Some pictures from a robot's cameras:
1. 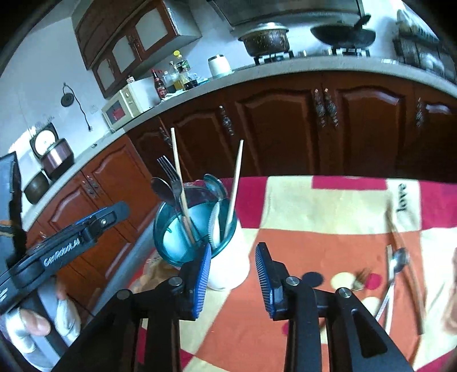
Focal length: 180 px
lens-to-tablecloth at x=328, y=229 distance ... 27.8cm.
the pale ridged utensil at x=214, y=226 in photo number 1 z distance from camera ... 19.7cm.
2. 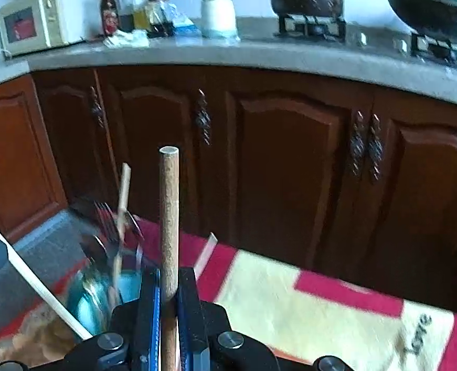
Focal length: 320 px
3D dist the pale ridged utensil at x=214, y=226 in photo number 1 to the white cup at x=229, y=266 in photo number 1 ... 6.2cm.
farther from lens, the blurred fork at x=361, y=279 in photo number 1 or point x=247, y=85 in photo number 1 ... Point x=247, y=85 in photo number 1.
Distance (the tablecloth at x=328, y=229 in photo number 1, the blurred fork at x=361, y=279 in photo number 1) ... 11.1cm.
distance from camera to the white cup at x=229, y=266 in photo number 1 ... 21.9cm.
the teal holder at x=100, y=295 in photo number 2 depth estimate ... 32.8cm.
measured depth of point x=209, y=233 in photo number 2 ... 105.4cm.
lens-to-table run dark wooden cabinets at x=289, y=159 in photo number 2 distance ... 79.6cm.
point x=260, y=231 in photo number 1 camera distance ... 33.6cm.
